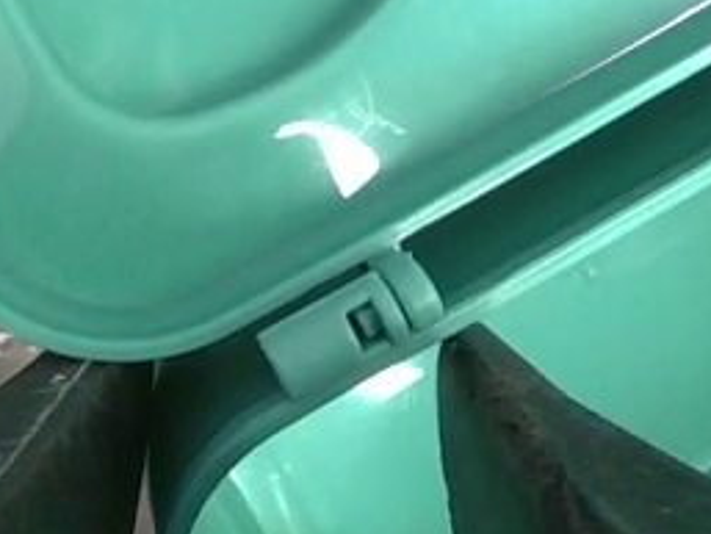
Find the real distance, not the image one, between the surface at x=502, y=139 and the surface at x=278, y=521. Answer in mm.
138 mm

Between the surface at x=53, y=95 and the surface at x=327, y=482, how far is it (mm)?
145 mm

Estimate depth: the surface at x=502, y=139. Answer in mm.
132 mm

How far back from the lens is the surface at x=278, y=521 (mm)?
245 mm

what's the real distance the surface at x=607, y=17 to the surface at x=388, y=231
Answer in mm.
40 mm

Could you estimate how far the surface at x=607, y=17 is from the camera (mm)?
136 mm

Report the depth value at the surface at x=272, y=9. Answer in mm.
142 mm

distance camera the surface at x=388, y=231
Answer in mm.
127 mm

